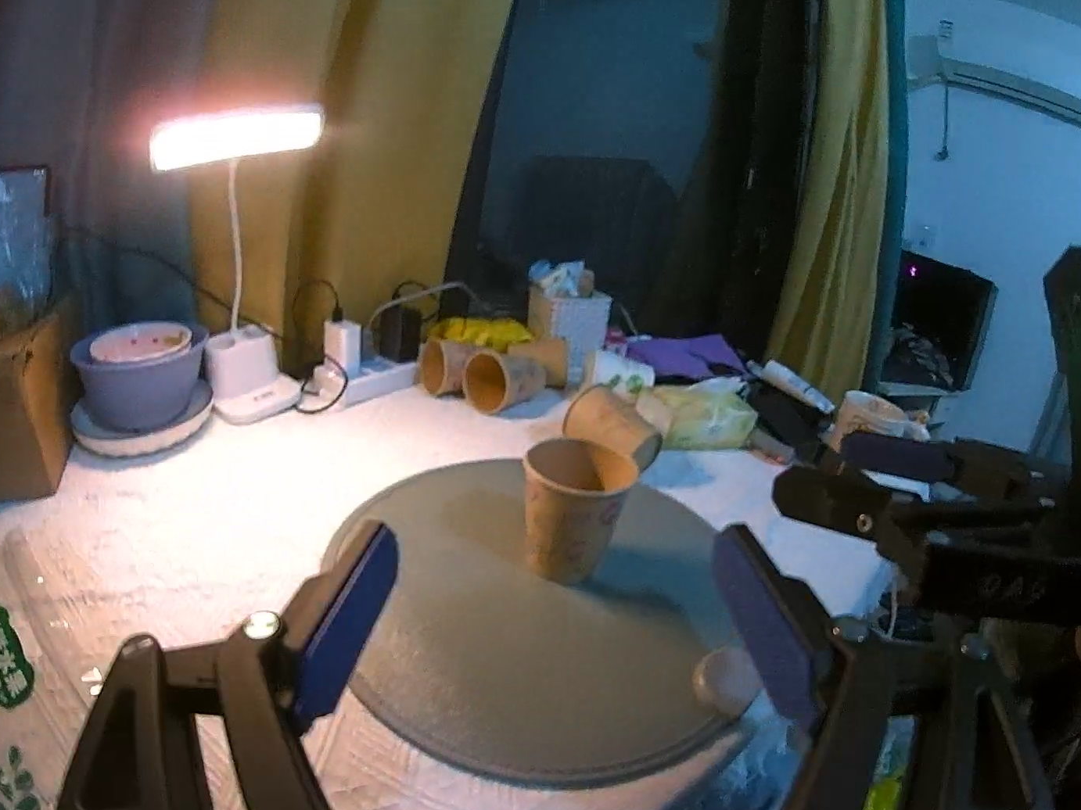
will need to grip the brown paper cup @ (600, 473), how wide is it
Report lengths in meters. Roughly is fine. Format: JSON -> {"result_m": 0.06}
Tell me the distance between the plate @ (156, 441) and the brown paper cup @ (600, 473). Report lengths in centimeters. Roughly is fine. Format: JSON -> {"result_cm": 40}
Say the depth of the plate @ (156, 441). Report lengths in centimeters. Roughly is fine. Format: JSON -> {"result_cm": 33}
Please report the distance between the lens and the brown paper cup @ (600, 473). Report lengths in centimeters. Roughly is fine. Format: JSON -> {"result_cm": 34}
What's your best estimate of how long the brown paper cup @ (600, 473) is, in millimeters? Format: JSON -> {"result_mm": 99}
